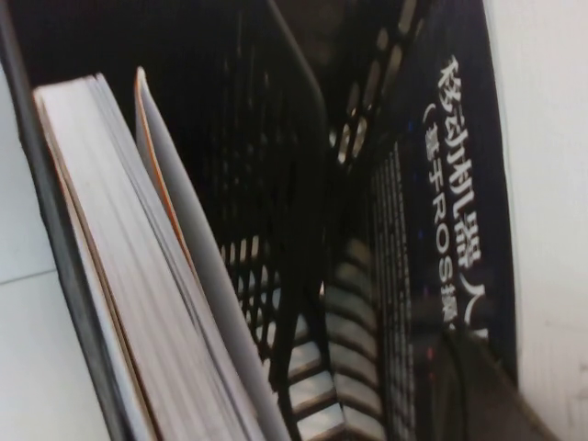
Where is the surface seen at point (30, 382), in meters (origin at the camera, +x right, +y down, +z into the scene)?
(-0.181, 0.108, 0.391)

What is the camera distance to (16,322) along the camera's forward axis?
1.340ft

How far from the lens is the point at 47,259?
41.0 cm

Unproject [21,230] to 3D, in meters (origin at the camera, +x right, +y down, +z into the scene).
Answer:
(-0.195, 0.002, 0.407)

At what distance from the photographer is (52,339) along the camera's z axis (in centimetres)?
40.9

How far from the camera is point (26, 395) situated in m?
0.386

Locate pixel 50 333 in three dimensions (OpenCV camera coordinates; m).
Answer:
(-0.176, 0.078, 0.411)

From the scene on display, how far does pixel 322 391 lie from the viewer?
0.392 meters

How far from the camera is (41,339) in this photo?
407mm

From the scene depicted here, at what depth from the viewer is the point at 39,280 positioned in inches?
16.85

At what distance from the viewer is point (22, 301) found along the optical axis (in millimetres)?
417

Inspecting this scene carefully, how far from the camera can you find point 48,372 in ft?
1.303
